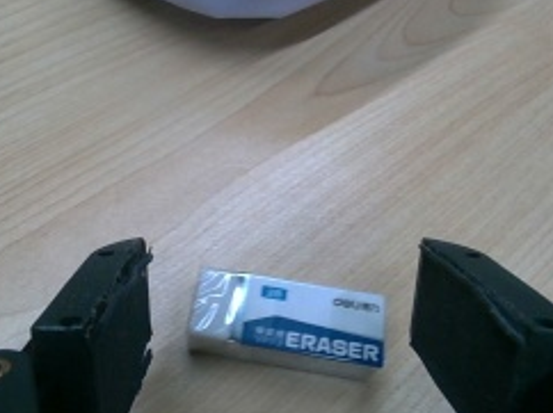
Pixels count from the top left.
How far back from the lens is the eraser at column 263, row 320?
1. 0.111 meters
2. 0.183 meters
1. 0.111 meters
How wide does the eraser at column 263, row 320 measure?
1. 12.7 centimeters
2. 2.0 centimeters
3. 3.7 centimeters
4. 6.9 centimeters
2. 2.0 centimeters
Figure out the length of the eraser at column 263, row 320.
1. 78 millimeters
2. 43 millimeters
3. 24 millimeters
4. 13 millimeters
2. 43 millimeters
